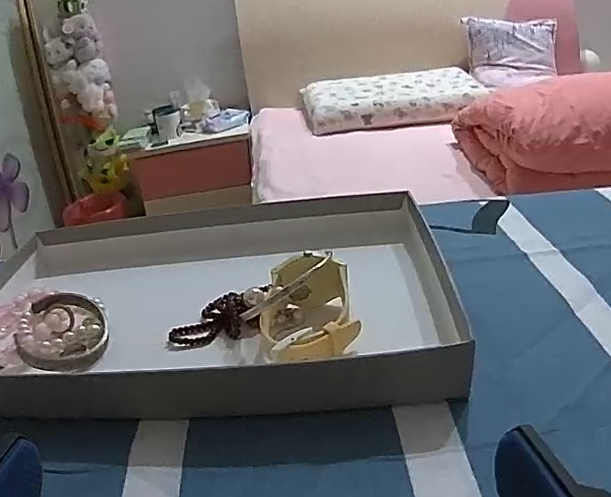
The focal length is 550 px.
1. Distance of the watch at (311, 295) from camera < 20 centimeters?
No.
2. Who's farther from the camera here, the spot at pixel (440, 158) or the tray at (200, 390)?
The spot at pixel (440, 158).
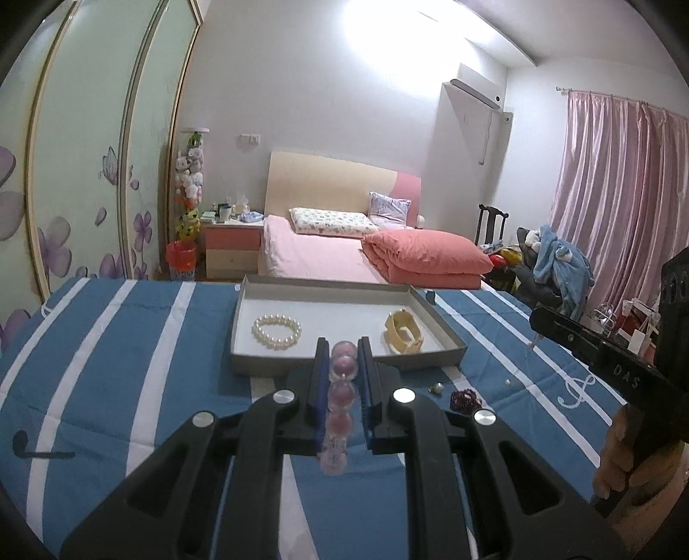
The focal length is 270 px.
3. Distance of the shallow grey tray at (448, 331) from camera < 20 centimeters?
No.
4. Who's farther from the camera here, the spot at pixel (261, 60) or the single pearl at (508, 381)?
The spot at pixel (261, 60).
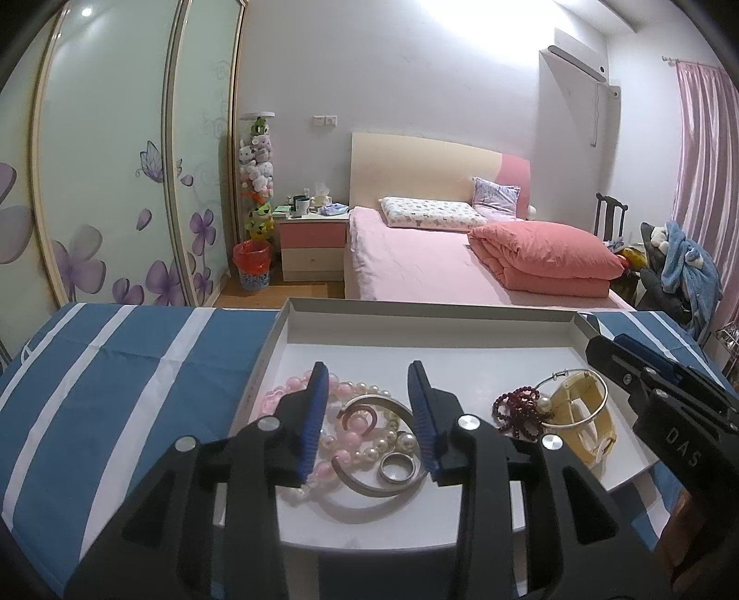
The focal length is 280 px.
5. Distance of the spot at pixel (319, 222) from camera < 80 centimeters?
No.
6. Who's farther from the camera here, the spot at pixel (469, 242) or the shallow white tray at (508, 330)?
The spot at pixel (469, 242).
